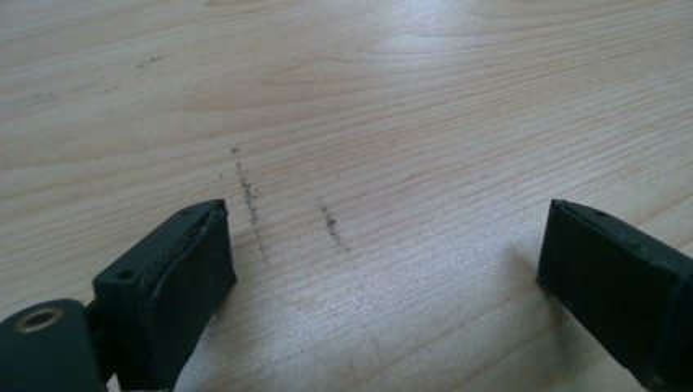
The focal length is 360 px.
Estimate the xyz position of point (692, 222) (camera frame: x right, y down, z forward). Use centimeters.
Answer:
(10.3, 0.8, 10.5)

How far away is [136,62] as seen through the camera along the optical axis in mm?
139

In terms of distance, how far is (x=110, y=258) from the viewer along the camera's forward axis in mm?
103

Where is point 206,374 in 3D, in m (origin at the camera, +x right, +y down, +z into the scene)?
(-0.035, 0.045, 0.088)

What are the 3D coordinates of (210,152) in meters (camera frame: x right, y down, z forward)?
(-0.046, -0.015, 0.119)

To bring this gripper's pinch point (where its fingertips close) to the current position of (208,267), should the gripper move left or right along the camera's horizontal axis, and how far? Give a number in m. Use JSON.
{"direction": "left", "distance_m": 0.040}

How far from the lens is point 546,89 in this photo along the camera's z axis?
130 mm

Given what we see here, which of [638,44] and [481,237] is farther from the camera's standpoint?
[638,44]

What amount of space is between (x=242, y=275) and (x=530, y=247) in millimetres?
83

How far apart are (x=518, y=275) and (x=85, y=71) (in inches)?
6.70

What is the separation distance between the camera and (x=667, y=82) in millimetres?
131

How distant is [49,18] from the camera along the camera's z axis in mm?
151

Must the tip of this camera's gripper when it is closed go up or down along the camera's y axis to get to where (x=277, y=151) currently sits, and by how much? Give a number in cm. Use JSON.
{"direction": "up", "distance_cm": 2.3}

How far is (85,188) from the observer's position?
0.372 feet

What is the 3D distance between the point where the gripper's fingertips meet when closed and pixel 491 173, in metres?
0.040

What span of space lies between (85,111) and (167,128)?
1.29 inches

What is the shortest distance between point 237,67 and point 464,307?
0.117m

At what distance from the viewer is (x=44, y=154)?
120 millimetres

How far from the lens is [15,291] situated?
3.88 inches

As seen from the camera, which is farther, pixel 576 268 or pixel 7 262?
pixel 7 262

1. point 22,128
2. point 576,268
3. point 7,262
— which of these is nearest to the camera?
point 576,268

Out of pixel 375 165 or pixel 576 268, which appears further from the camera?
pixel 375 165

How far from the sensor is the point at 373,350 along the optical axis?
0.297 ft

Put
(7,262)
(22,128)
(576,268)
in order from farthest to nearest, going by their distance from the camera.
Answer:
1. (22,128)
2. (7,262)
3. (576,268)

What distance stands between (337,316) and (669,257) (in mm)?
70

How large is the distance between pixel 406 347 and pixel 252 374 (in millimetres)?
39

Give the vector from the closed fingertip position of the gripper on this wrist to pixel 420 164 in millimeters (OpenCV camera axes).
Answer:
(15, -18, 2)
